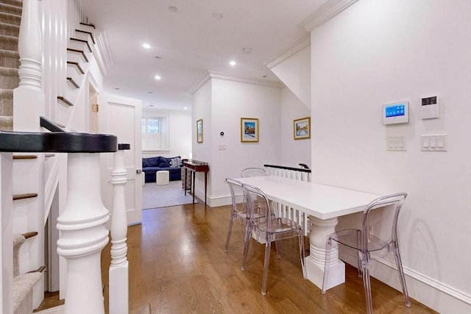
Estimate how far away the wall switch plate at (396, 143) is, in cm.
182.2
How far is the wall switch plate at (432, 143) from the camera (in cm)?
159.2
